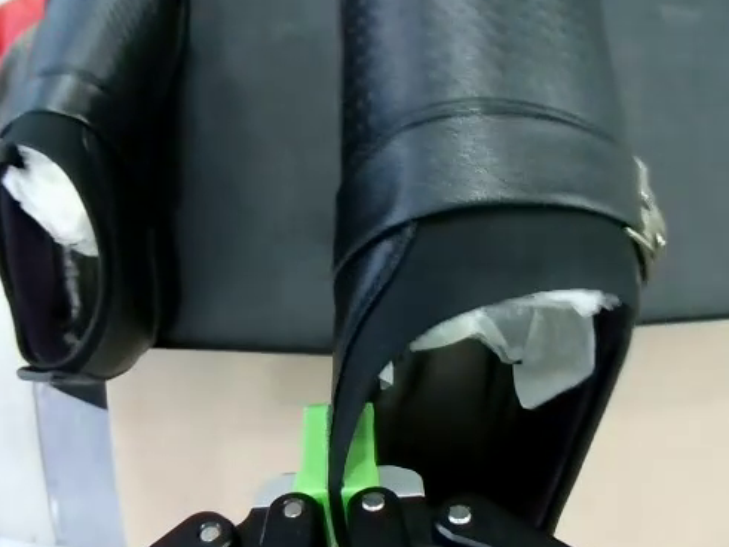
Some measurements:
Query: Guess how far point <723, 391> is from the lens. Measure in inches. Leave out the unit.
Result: 12.5
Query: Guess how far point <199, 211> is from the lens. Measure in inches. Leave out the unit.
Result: 11.0
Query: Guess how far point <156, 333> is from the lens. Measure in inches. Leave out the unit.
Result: 10.6
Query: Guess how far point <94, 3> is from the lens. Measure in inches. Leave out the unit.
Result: 8.3
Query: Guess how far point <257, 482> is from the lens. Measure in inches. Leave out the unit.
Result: 13.8
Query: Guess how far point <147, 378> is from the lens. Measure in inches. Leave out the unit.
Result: 14.3
